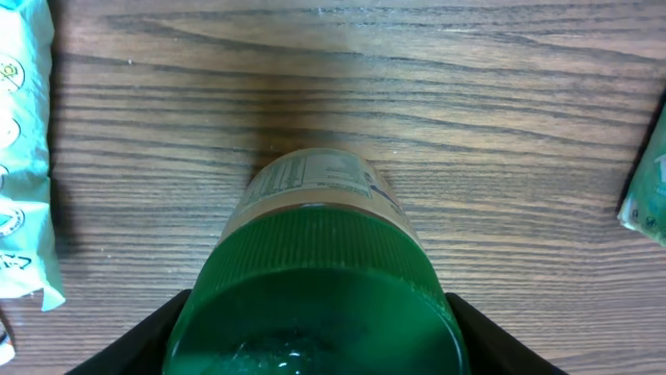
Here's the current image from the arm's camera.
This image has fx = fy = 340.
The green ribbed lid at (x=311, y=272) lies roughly 39 mm from the fingertips.
